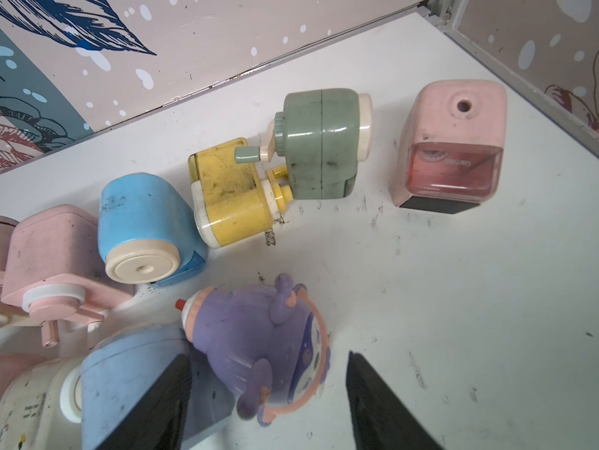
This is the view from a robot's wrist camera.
What lateral offset separates the yellow crank sharpener located at (239, 202) from the gripper's fingertips? In inches, please.
=> 1 in left
How far forward along the approach axis does the yellow crank sharpener located at (239, 202) sit relative to the gripper's fingertips? In inches, please.
=> About 5 in
